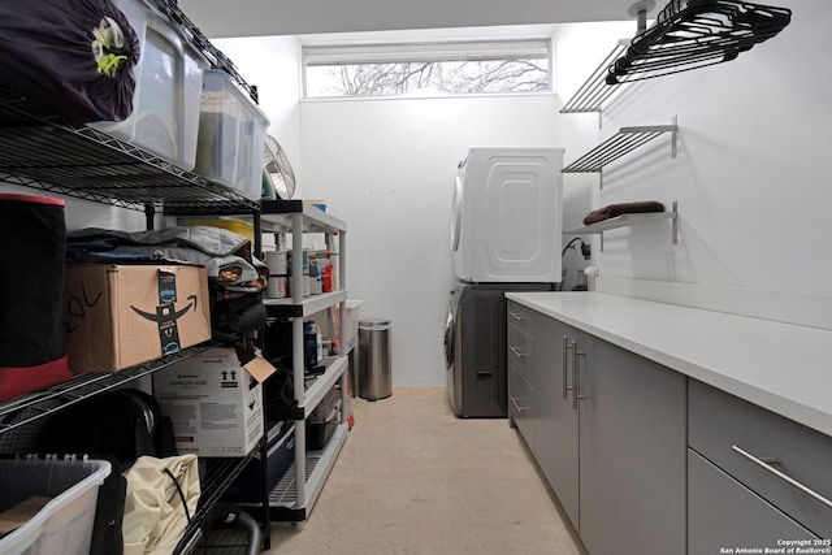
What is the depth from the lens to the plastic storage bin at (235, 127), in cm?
107.6
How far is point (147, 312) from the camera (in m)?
0.772
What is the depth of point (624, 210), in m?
1.771
